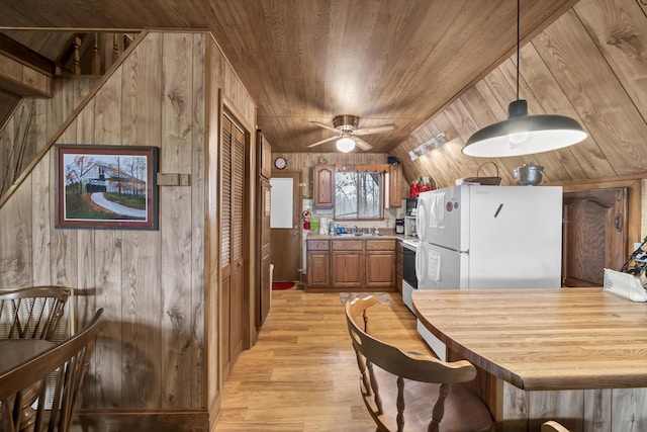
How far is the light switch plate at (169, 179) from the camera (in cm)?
164.2
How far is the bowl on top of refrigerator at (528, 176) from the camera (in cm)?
213.3
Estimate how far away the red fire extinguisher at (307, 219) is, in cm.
502.7
